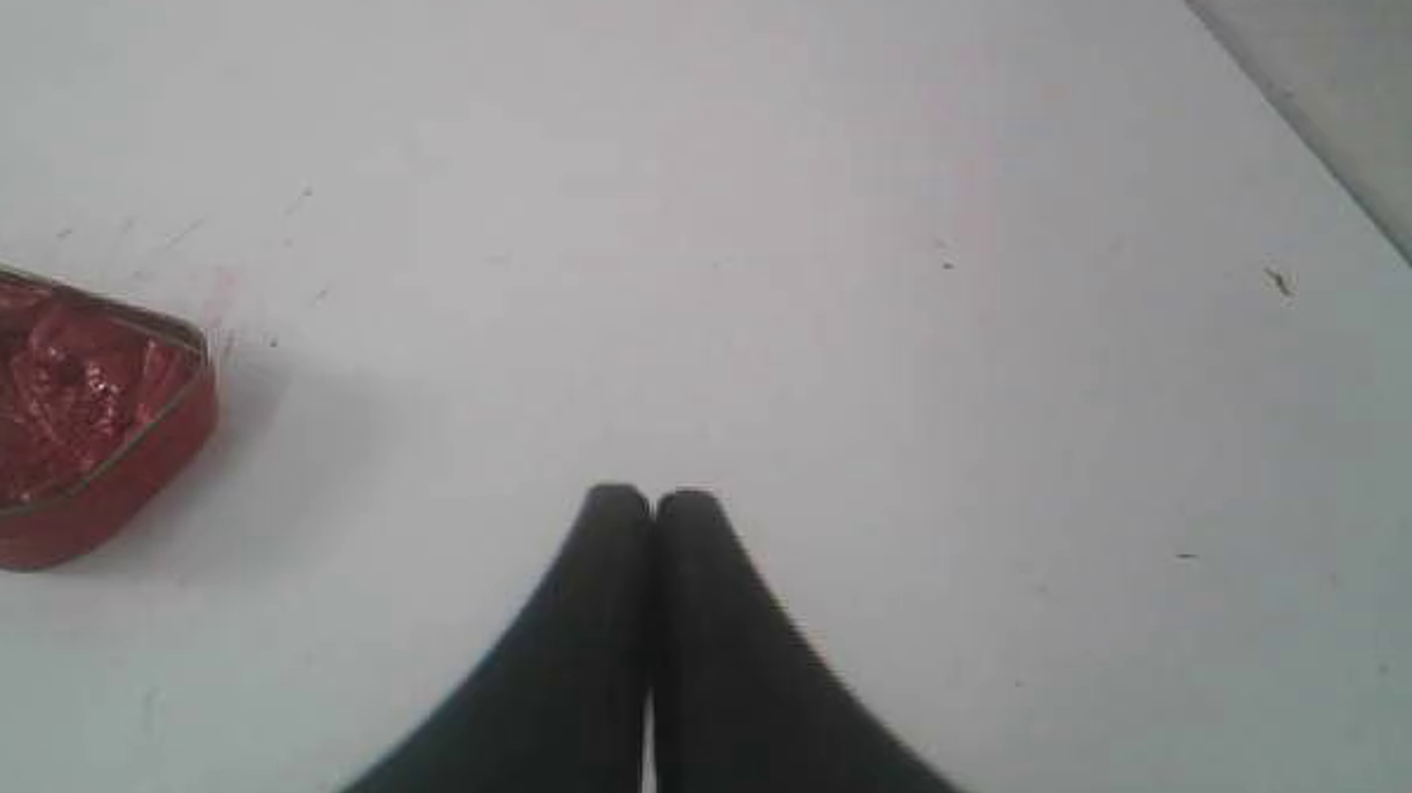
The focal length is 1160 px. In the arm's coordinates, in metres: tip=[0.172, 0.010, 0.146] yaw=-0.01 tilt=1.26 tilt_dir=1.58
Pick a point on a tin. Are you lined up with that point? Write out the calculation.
Tin: at (31, 411)
Where the gripper would land, going straight down: below the image
Offset right in the image ~ -0.118 m
Offset up in the image ~ 0.081 m
Image right, in the arm's axes = (cos(yaw), sin(yaw)) = (cos(-0.01), sin(-0.01)) = (1.000, -0.010)
Image up, in the arm's axes = (-sin(yaw), cos(yaw)) = (0.010, 1.000)
Move = offset right * image right + offset up * image up = -0.118 * (1.000, -0.010) + 0.081 * (0.010, 1.000) = (-0.117, 0.082) m
New position = tip + move = (0.172, 0.010) + (-0.117, 0.082) = (0.055, 0.092) m
Length of the move = sqrt((-0.117)**2 + 0.082**2) = 0.143 m
Lined up (within 0.02 m)? 0.143 >= 0.02, so no
